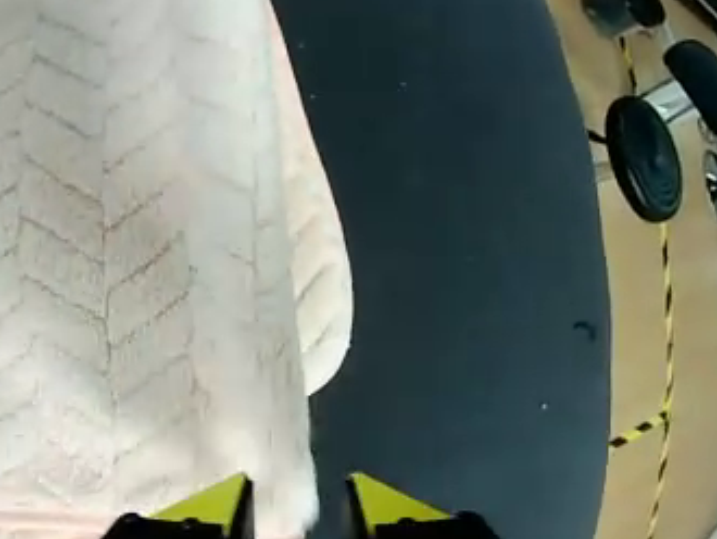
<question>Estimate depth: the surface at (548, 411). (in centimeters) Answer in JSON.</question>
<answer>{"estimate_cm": 21.4}</answer>
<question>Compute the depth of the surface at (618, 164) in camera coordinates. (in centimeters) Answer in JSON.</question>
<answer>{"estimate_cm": 89.0}</answer>
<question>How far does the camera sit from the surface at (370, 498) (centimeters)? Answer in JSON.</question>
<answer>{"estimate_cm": 8.7}</answer>
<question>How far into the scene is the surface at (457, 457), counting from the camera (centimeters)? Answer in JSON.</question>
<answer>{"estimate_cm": 19.1}</answer>
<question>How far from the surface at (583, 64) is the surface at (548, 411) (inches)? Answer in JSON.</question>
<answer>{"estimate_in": 62.7}</answer>
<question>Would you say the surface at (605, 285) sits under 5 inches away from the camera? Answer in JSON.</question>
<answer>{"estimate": false}</answer>
